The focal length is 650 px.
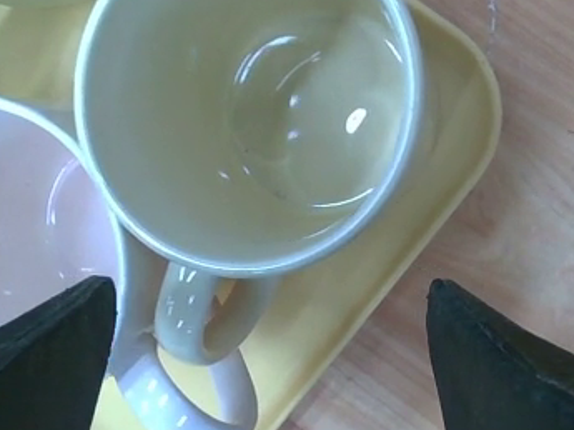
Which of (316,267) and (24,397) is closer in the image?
(24,397)

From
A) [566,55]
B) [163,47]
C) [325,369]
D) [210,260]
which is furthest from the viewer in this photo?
[325,369]

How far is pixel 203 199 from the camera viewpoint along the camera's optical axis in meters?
0.178

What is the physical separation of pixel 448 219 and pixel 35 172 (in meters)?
0.145

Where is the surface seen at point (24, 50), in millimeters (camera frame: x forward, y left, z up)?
(259, 105, 66)

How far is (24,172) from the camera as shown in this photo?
222 millimetres

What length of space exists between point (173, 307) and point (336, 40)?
0.114 metres

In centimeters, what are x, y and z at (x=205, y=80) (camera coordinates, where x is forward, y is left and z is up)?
(20.5, 2.6, 4.2)

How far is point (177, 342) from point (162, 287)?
0.049 feet

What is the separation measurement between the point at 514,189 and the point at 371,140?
52mm

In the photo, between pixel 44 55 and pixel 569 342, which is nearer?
pixel 569 342

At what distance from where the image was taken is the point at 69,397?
0.120 metres

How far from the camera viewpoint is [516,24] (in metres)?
0.215

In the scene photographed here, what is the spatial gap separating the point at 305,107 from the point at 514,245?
0.088 meters

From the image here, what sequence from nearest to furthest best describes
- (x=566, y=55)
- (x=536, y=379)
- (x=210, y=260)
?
(x=536, y=379) < (x=210, y=260) < (x=566, y=55)

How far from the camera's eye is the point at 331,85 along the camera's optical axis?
23.1 cm

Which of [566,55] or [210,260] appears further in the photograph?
[566,55]

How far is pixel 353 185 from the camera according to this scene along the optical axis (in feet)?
0.759

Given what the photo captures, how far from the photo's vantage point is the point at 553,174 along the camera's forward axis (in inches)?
8.54

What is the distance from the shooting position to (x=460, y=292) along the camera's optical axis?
0.434 feet

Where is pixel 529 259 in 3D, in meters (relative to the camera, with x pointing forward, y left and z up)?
(0.222, -0.084, -0.015)

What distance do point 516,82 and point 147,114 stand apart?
0.410 ft

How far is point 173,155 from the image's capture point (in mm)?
177
